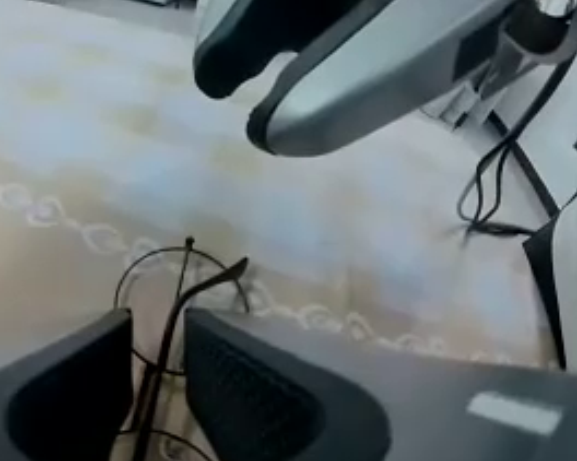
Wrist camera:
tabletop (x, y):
(16, 147)
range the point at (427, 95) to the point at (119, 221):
133 mm
